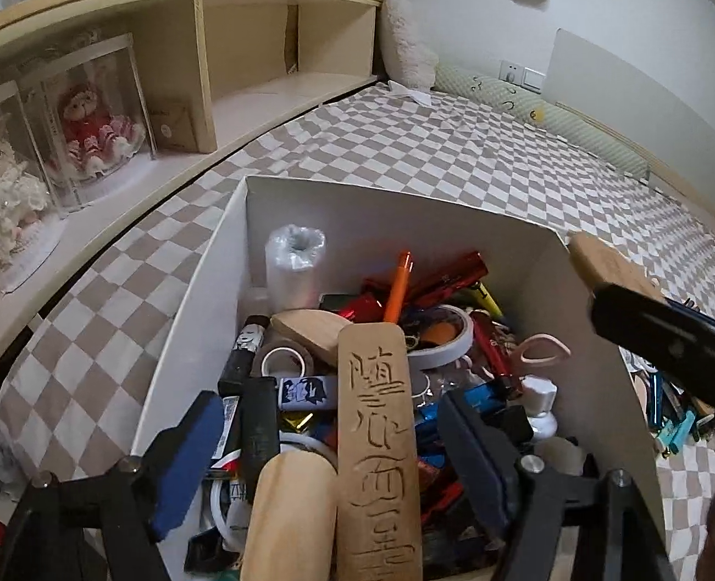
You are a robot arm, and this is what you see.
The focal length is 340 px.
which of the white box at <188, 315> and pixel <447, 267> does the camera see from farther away pixel <447, 267>
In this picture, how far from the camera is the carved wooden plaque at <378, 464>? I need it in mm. 161 millimeters
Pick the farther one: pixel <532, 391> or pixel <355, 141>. pixel <355, 141>
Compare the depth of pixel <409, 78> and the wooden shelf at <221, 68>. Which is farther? pixel <409, 78>
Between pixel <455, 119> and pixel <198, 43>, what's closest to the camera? pixel <198, 43>
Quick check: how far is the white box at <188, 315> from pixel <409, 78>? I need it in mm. 994 millimeters
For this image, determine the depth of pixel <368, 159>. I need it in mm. 533 millimeters
